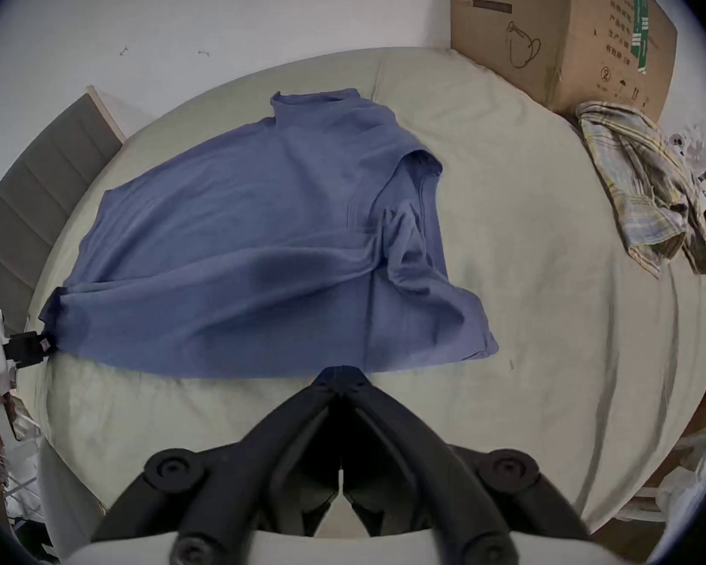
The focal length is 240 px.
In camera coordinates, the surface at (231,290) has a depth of 0.18 metres.
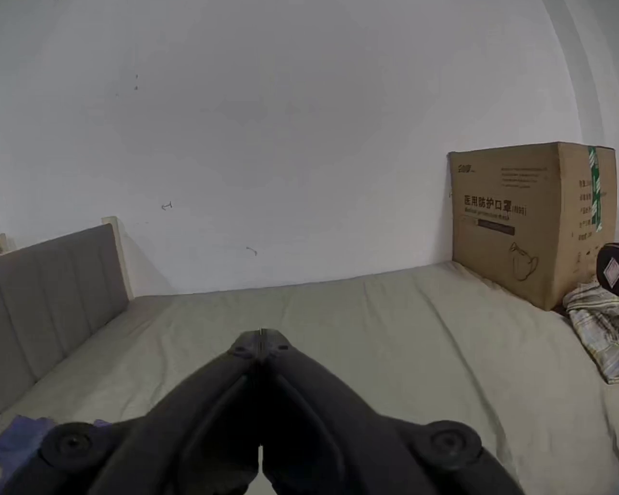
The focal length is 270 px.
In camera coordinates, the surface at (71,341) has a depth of 0.60 metres.
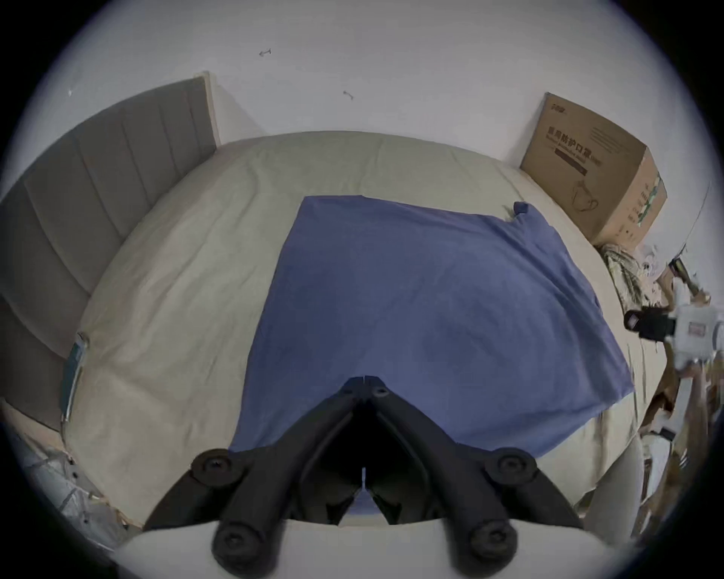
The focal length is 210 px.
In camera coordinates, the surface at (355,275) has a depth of 0.27 metres.
